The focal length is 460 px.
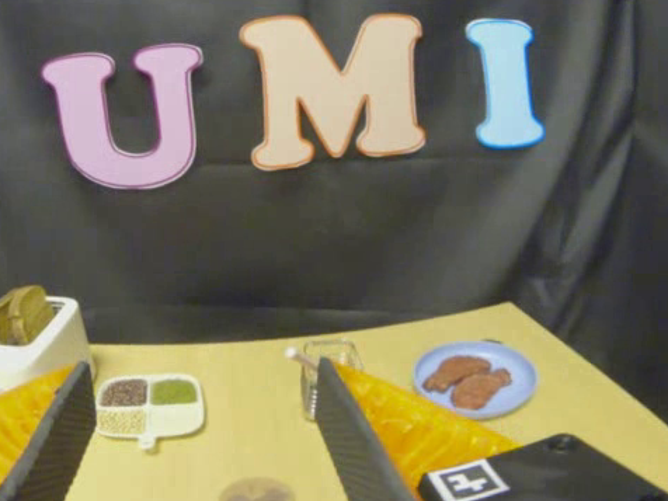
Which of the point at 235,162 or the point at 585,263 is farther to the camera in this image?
the point at 585,263

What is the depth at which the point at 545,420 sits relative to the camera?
569 mm

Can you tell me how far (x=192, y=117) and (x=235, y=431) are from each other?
59.6cm

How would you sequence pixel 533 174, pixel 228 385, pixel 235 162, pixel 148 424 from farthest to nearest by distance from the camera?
1. pixel 533 174
2. pixel 235 162
3. pixel 228 385
4. pixel 148 424

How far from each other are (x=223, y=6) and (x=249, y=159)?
12.83 inches

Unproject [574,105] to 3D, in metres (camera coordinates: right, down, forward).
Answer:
(0.569, -0.337, 0.894)

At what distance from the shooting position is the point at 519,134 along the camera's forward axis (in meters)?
0.90

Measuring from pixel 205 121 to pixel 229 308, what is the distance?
1.402 ft

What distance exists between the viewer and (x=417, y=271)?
95.5cm

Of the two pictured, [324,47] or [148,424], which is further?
[324,47]

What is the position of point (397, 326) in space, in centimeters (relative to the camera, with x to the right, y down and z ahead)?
(12.6, 16.6, 86.4)

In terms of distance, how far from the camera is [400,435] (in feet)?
0.36

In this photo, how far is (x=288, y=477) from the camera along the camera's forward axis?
48.9cm

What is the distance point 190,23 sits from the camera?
68.2 centimetres

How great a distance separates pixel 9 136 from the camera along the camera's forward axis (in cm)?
68.3

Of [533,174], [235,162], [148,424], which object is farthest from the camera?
[533,174]

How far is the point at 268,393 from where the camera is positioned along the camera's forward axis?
0.66 m

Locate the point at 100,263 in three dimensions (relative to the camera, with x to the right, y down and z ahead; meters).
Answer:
(-0.451, 0.038, 0.818)

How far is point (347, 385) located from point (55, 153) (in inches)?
32.18

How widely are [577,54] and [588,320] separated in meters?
0.73

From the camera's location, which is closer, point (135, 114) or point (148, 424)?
point (148, 424)

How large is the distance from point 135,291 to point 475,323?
26.49 inches

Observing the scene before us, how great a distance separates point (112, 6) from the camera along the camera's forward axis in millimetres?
637
